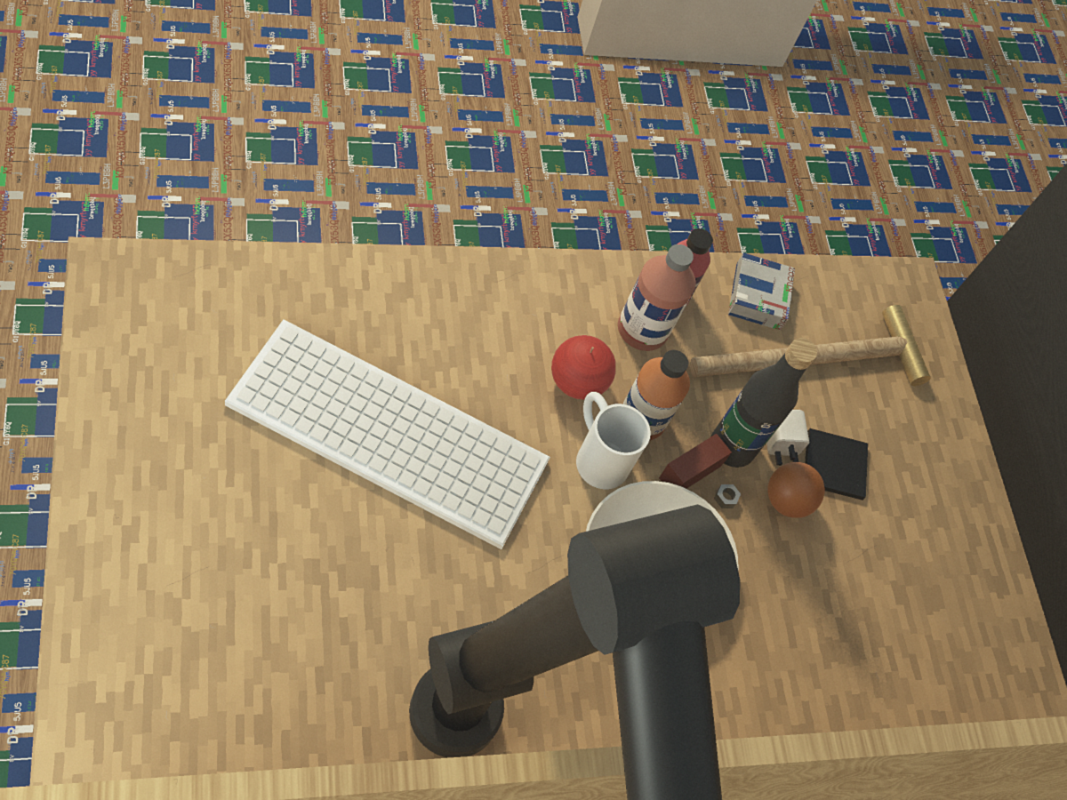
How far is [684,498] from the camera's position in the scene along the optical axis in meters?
1.503

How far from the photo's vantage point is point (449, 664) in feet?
3.823

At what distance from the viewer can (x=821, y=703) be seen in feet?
4.732

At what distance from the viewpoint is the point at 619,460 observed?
1451mm

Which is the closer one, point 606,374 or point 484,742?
point 484,742

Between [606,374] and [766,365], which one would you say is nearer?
[606,374]

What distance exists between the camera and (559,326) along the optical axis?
5.309ft

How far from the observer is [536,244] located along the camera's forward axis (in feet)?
8.187

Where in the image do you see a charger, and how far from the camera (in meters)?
(790, 437), 1.557 meters

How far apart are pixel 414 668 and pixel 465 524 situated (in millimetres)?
172

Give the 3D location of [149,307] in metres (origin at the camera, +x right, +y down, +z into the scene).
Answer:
(-0.453, -0.110, 1.516)

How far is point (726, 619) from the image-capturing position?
30.22 inches

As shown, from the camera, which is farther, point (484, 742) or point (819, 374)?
point (819, 374)

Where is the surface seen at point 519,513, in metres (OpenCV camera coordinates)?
(-0.016, 0.130, 1.467)

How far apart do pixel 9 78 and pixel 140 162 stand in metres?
0.309

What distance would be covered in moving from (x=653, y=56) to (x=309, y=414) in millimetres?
1609

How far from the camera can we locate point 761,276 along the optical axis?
168.5 centimetres

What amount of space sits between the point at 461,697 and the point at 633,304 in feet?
1.942

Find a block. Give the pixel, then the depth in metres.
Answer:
(696, 463), 1.515 metres
